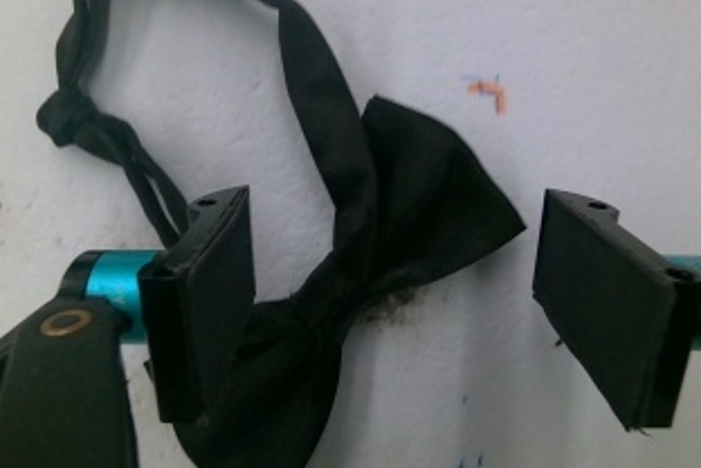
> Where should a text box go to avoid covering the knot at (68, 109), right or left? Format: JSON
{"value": "right"}
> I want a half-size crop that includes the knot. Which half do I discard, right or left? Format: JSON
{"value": "right"}
